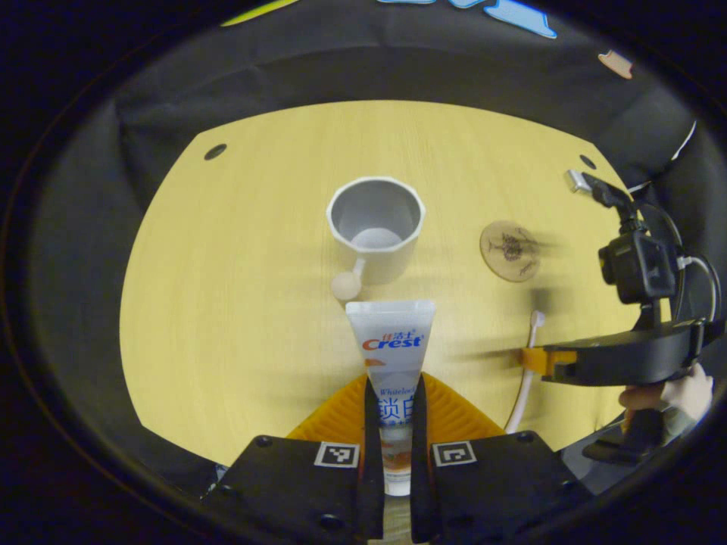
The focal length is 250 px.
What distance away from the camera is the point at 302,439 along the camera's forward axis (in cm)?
7.5

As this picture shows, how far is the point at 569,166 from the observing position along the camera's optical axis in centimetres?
36.0

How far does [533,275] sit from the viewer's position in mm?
272

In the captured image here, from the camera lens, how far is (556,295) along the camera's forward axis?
25.8cm

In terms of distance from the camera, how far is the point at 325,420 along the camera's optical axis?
92 mm

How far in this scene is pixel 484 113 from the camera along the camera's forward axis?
0.432 meters

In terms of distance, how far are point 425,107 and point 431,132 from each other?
0.138 metres

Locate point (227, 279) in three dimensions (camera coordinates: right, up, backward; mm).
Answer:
(-194, -10, -306)

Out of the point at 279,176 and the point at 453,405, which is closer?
the point at 453,405

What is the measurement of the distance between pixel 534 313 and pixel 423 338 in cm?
24.6

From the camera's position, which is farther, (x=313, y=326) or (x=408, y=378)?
(x=313, y=326)

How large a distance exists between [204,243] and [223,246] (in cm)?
5.0

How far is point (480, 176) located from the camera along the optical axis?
1.131 ft

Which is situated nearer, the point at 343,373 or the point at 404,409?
the point at 404,409

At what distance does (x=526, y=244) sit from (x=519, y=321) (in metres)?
0.130

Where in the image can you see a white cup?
(375, 228)

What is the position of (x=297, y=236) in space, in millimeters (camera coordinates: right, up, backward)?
(-91, 56, -322)

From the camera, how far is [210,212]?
360 millimetres
